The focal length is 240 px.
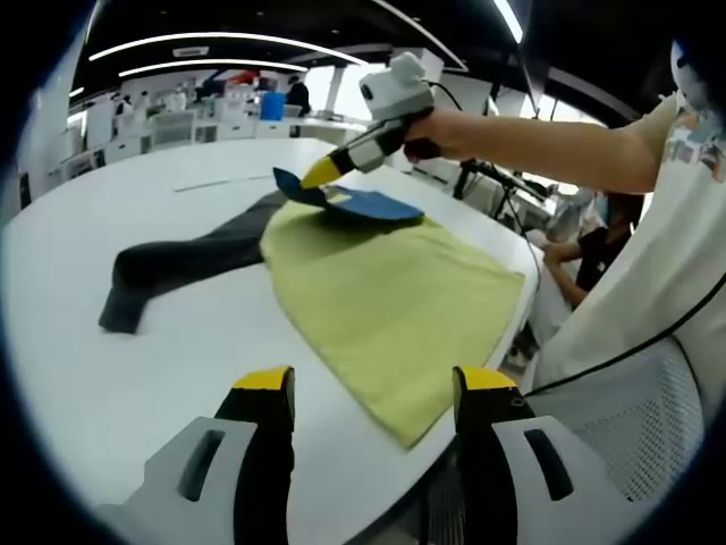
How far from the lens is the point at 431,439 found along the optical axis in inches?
5.66

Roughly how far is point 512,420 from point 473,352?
165mm

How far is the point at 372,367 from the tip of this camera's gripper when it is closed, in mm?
64

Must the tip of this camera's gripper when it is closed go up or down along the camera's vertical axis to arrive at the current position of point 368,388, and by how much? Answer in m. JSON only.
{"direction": "down", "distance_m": 0.038}

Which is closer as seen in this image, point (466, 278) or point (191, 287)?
point (191, 287)

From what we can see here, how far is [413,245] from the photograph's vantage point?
364 mm

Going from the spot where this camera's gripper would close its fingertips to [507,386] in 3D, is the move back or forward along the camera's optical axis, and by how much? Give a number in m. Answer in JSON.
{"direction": "back", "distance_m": 0.040}

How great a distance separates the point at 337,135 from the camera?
278.0 centimetres

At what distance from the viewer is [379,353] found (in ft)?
0.640

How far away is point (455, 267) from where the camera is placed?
34.4 centimetres

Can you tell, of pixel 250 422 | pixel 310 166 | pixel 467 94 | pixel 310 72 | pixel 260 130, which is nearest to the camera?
pixel 250 422

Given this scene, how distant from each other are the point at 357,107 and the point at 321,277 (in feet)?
18.429

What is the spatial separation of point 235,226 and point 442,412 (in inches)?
12.68

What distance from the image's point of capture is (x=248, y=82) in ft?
13.237

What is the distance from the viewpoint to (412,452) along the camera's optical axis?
0.133 meters

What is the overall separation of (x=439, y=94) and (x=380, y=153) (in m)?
5.025

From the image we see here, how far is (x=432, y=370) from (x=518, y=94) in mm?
4890

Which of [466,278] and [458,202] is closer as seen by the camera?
[466,278]

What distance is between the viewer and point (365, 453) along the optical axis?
0.127m

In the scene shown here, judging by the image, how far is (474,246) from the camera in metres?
0.430

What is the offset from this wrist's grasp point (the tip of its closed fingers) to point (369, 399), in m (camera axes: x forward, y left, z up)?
(0.036, 0.000, -0.043)

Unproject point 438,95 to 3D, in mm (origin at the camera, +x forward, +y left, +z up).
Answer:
(3733, -1303, 3477)

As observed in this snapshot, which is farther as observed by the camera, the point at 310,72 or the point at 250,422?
the point at 310,72

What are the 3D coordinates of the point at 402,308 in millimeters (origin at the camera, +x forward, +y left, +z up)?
(247, -30, -38)

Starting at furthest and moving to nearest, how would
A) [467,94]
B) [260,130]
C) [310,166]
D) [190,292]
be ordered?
[467,94], [260,130], [310,166], [190,292]

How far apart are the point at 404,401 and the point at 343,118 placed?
4.935m

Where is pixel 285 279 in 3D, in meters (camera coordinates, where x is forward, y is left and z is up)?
(0.239, 0.091, -0.009)
